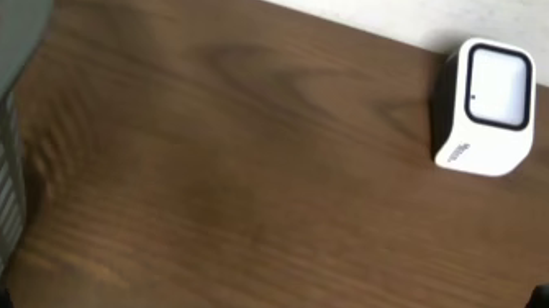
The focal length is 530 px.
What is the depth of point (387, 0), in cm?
60.0
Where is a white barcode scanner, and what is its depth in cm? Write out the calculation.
Position in the image: (487, 76)
Edges: (478, 173), (487, 39)
Size in pixels = sqrt((487 - 478)^2 + (173 - 39)^2) = 134 px
Physical size ≈ 14.0 cm
Depth = focal length * physical size / size in pixels = 530 * 14.0 / 134 = 55.4 cm
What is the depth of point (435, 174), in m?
0.563
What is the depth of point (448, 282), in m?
0.507
